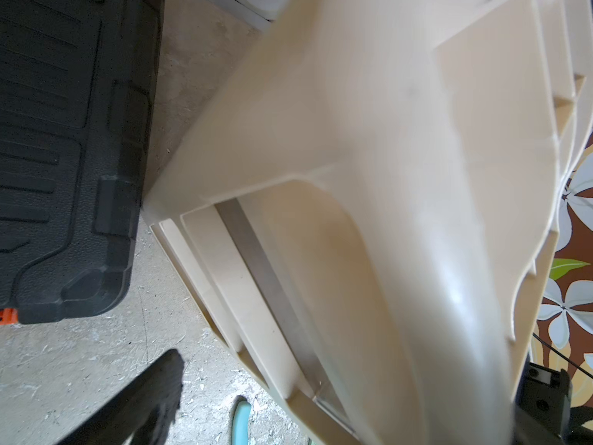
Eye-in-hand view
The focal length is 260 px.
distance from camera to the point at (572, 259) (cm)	53.5
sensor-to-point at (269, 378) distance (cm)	14.8
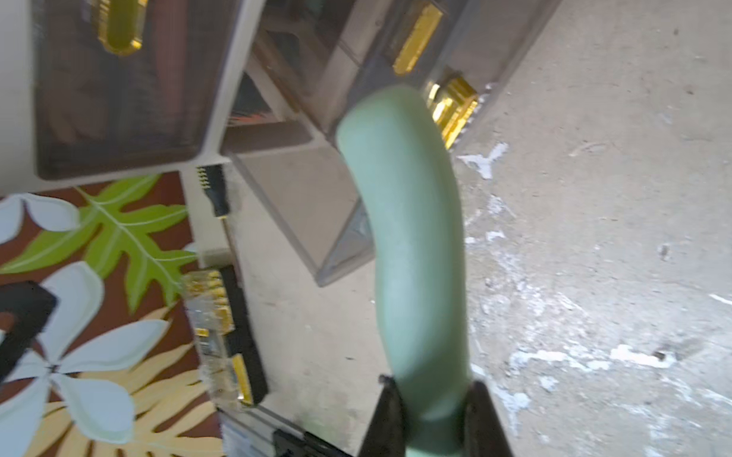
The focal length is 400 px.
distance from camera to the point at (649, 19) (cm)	18.7
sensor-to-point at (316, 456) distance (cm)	56.6
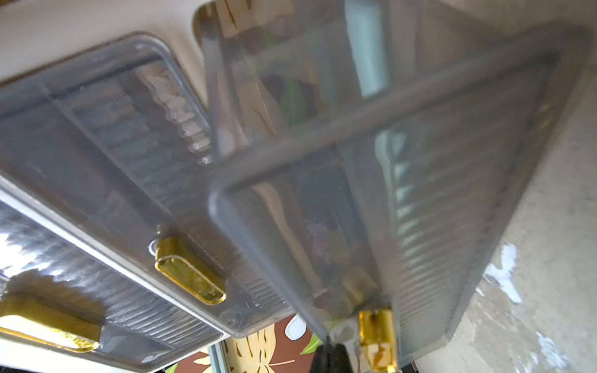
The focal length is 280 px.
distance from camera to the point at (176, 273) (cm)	13.2
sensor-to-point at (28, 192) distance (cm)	9.4
